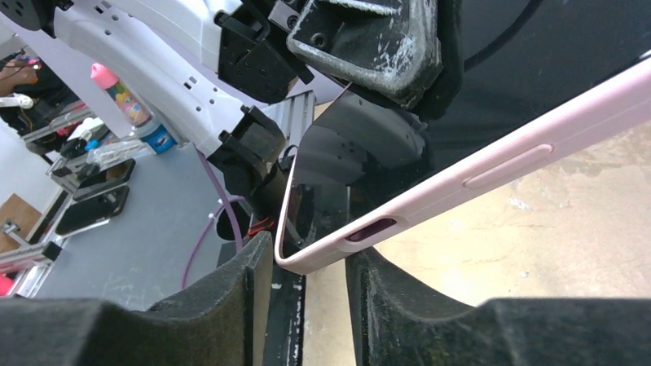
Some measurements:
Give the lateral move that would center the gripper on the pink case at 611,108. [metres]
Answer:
0.054 metres to the right
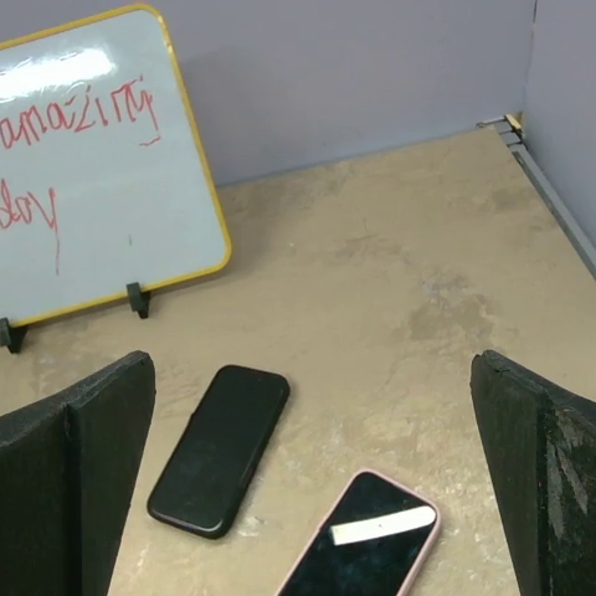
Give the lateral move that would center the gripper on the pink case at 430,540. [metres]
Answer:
0.080 metres to the right
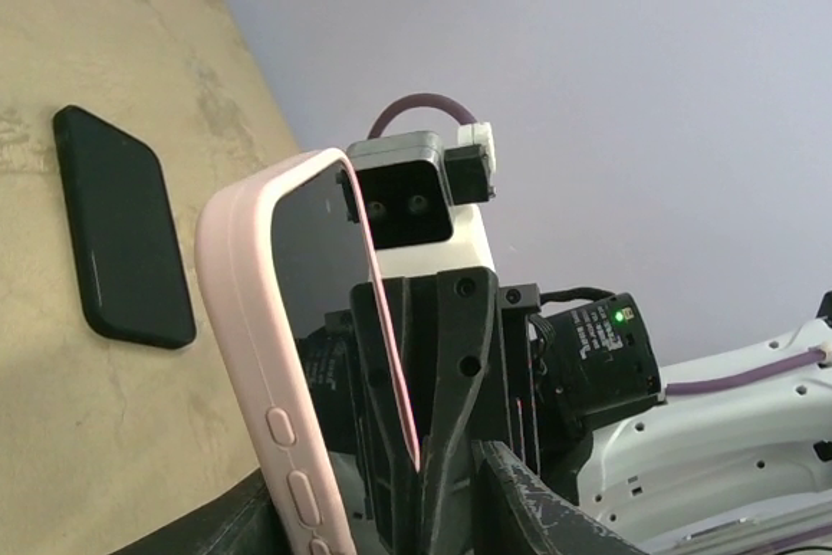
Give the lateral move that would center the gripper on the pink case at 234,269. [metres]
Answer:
0.019 metres to the left
